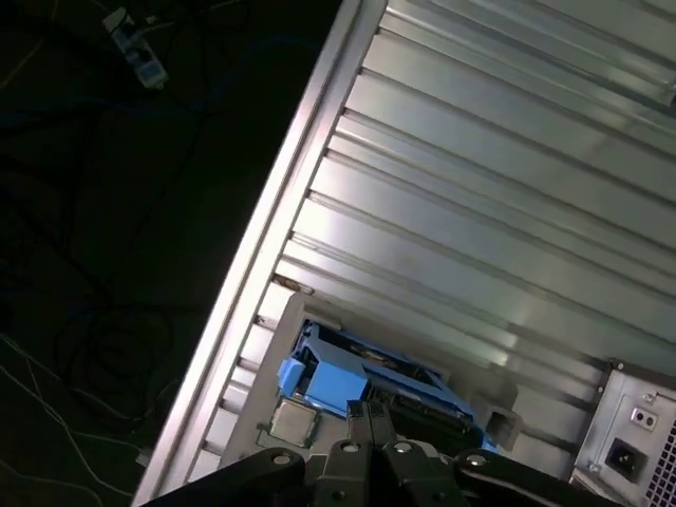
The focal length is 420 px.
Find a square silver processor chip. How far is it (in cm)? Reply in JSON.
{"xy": [294, 421], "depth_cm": 34.3}
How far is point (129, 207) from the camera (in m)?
1.169
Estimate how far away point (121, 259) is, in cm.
116.9
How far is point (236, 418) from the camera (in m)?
0.358
